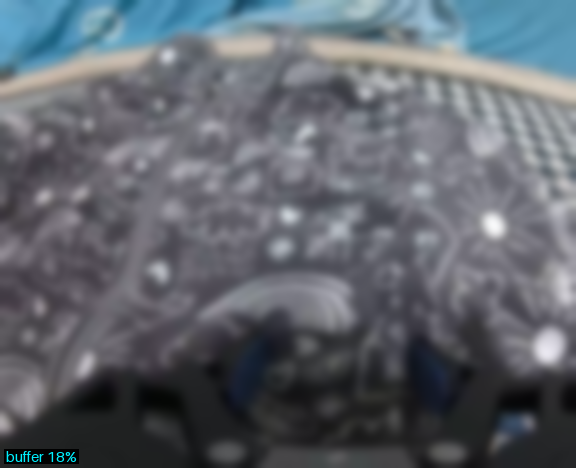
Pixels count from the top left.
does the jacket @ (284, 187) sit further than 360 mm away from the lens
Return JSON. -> {"estimate": false}
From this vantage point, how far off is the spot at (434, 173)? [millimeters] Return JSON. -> {"estimate_mm": 203}
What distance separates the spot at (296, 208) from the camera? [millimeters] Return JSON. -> {"estimate_mm": 200}
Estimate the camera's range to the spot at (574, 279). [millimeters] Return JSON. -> {"estimate_mm": 144}
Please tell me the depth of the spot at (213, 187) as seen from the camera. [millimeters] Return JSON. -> {"estimate_mm": 215}
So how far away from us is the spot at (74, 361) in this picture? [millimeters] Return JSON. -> {"estimate_mm": 146}
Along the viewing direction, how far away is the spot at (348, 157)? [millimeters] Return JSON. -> {"estimate_mm": 221}
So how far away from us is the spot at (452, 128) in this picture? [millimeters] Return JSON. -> {"estimate_mm": 227}
